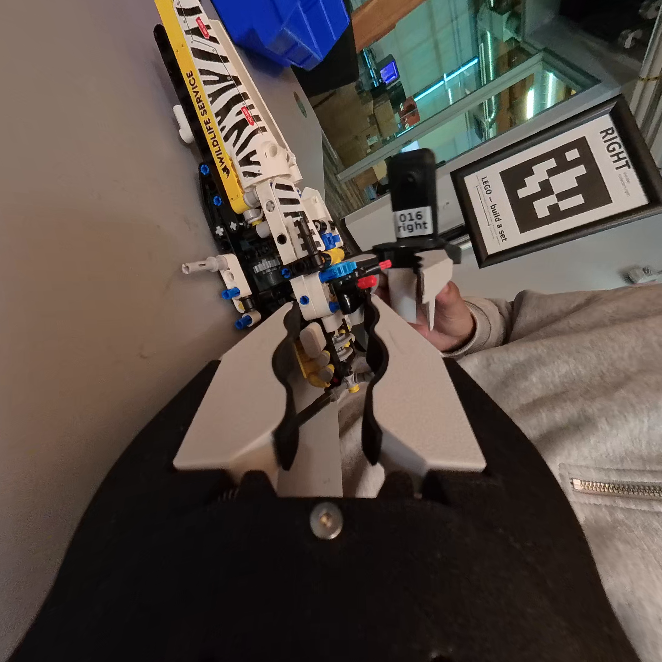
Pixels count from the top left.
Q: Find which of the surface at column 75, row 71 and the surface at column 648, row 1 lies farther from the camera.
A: The surface at column 648, row 1
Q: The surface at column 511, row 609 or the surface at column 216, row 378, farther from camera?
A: The surface at column 216, row 378
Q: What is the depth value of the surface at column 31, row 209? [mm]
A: 87 mm
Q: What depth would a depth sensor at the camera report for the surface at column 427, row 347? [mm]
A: 101 mm
